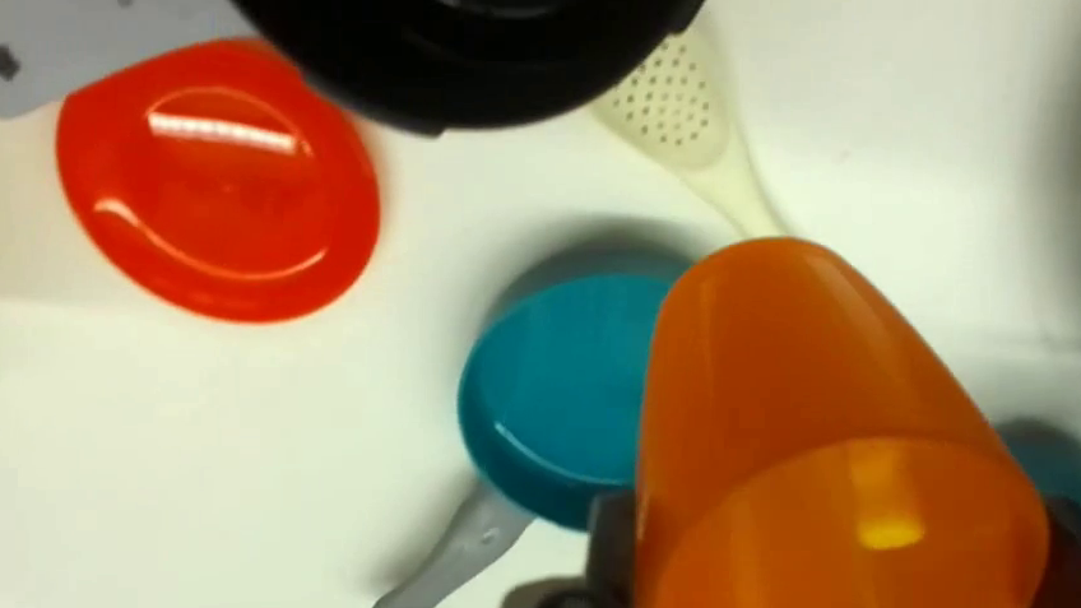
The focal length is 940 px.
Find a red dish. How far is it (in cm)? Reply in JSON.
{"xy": [214, 161], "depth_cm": 29.3}
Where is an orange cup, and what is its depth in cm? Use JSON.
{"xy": [843, 528], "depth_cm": 18.0}
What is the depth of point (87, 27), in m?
0.202
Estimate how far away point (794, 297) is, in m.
0.173
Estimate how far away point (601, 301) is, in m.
0.327
